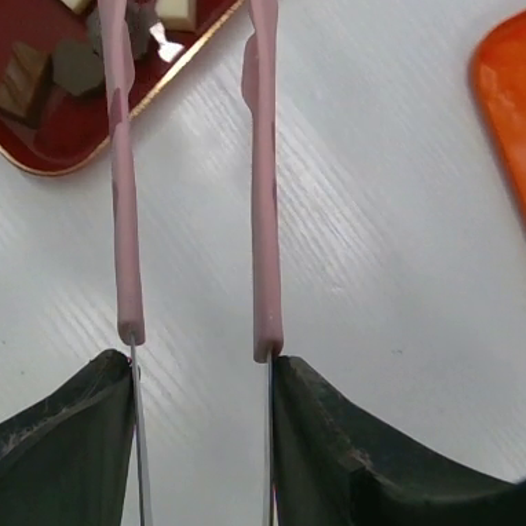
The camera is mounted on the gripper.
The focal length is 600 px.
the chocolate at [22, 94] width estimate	2 centimetres.
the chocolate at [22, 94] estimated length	3 centimetres.
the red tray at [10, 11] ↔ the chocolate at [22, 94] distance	5 centimetres.
